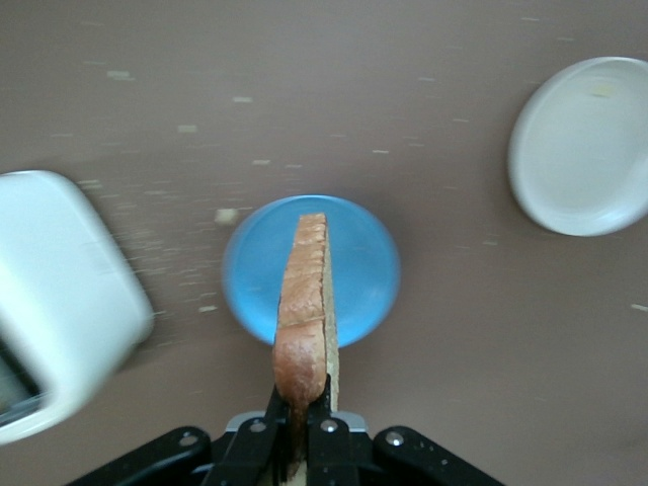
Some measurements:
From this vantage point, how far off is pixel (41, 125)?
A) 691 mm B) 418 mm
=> B
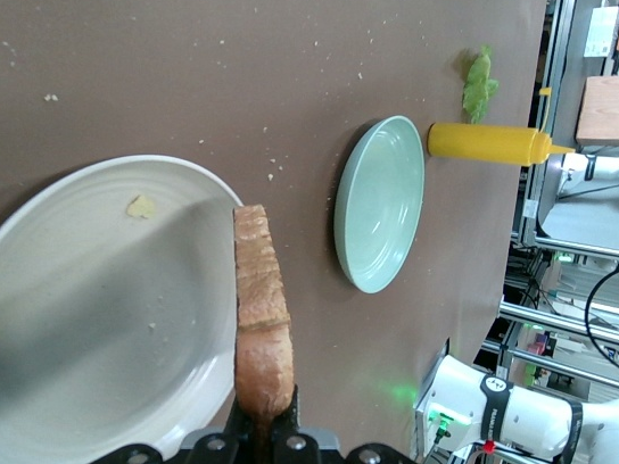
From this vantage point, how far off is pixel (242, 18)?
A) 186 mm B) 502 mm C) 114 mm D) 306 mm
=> D
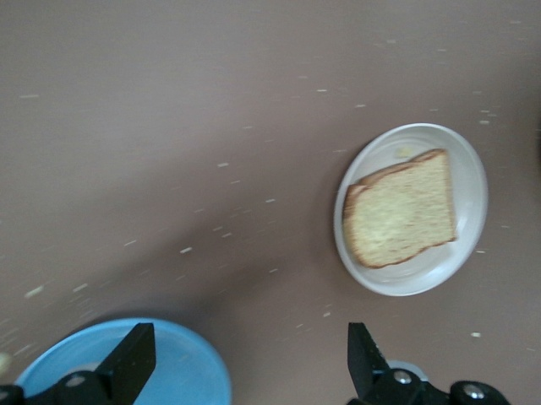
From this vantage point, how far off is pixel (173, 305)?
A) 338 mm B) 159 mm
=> A
